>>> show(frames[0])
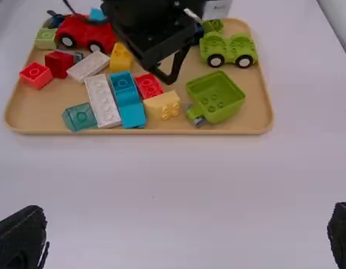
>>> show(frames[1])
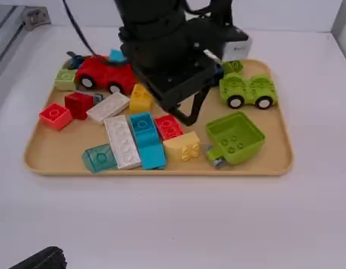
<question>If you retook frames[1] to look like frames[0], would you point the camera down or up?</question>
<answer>down</answer>
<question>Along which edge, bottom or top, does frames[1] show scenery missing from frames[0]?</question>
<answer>top</answer>
